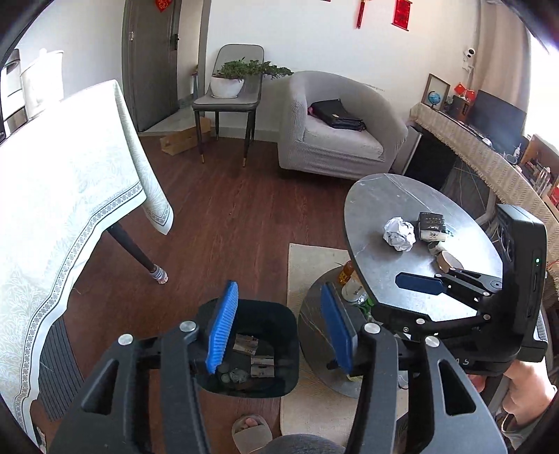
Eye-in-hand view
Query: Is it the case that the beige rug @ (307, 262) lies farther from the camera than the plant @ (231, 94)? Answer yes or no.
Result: no
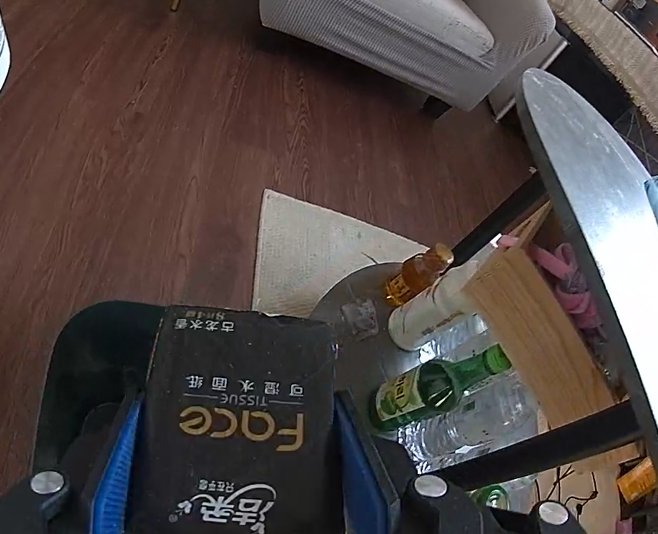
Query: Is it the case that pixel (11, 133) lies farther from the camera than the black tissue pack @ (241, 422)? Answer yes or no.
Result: yes
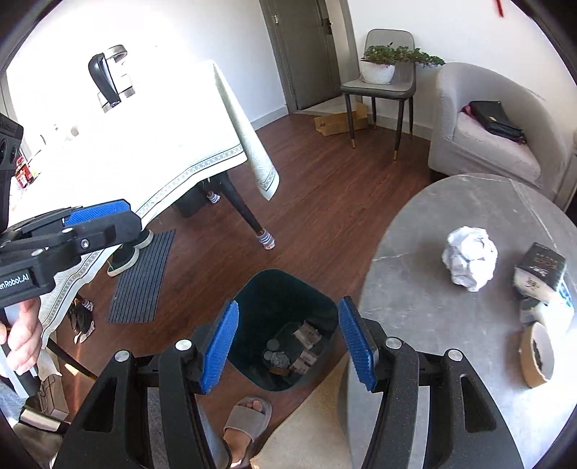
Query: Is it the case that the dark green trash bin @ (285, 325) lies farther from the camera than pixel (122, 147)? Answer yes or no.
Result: yes
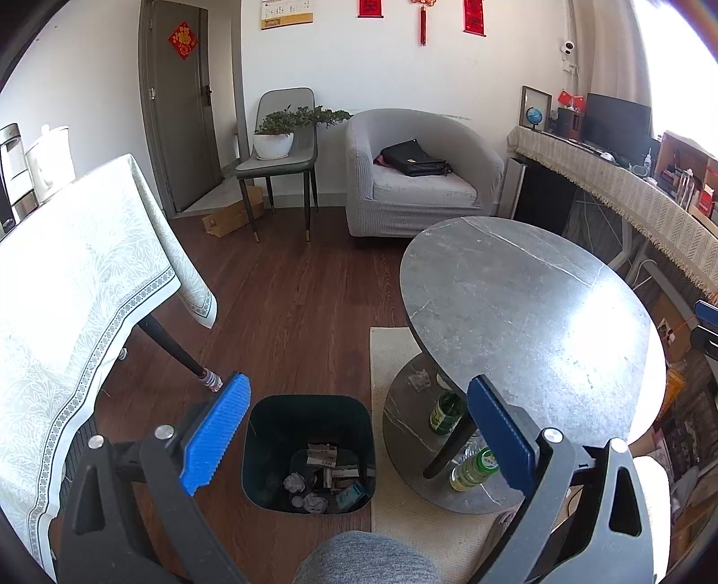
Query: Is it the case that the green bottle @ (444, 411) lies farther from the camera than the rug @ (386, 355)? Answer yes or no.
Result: no
